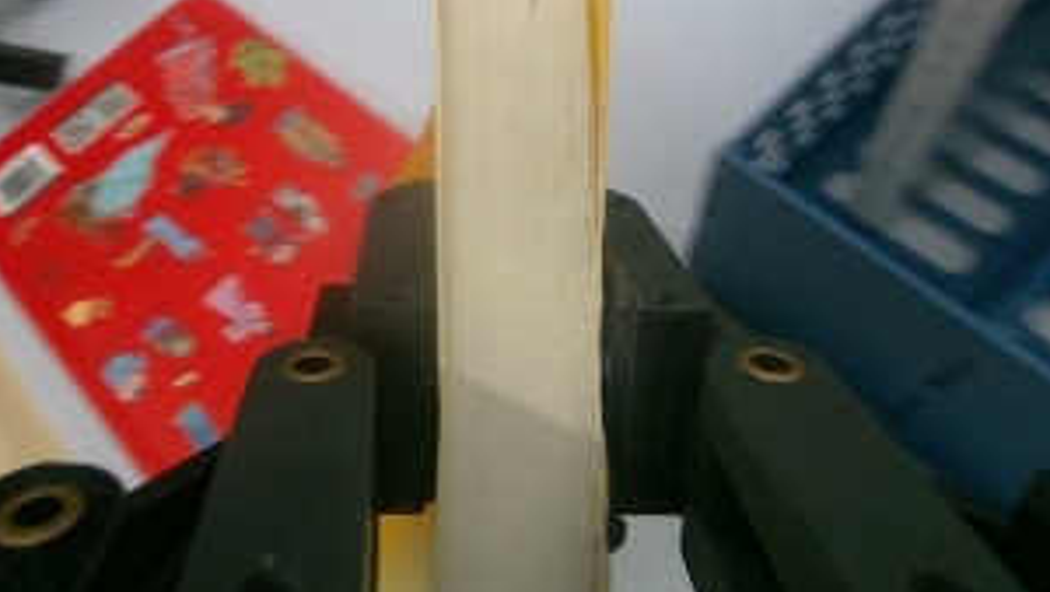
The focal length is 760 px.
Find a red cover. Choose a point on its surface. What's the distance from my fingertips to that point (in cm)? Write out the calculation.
Where the fingertips would meet: pixel (485, 248), depth ~ 11.2 cm
Red cover: pixel (162, 208), depth ~ 35.3 cm
Ahead = object depth - fingertip depth = 35.3 - 11.2 = 24.1 cm
Right of the fingertips ~ -13.1 cm
Down from the fingertips ~ -0.1 cm
Total distance = sqrt(ahead**2 + right**2 + down**2) = sqrt(24.1**2 + (-13.1)**2 + (-0.1)**2) = 27.4 cm
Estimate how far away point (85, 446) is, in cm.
31.1
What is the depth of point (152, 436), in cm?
29.9
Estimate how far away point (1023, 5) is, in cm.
20.6
